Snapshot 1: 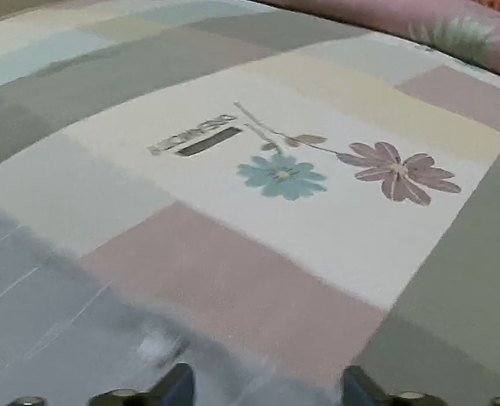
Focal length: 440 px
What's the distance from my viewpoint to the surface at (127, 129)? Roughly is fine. 16in
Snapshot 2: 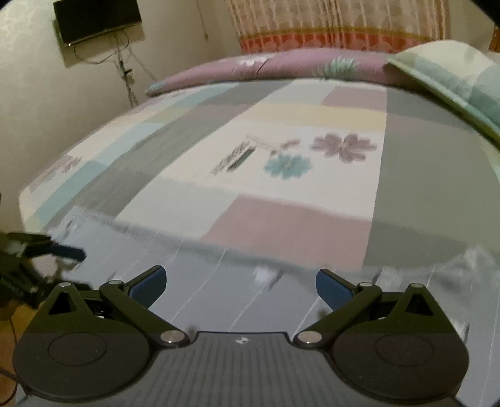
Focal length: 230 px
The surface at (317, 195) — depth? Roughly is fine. 11in
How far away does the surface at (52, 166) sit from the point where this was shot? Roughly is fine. 30in
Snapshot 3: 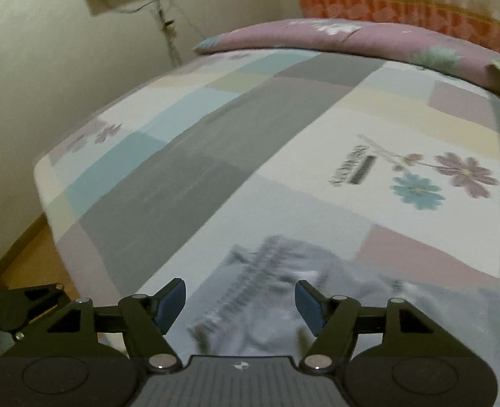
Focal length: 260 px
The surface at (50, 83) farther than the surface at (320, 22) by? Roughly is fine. 7in
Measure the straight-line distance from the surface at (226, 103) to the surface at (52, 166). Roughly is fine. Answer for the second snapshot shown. 33in
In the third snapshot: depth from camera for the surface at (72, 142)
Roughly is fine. 29in
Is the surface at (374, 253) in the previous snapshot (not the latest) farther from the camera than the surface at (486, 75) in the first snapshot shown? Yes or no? No
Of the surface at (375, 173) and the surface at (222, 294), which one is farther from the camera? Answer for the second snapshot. The surface at (375, 173)
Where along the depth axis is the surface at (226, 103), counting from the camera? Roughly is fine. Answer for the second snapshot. 26in
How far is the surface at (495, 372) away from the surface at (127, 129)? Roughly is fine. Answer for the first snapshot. 15in
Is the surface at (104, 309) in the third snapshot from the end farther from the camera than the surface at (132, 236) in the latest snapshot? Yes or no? No
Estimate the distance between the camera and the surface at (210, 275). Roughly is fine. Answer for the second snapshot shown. 9in
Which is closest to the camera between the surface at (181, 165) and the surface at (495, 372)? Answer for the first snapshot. The surface at (495, 372)
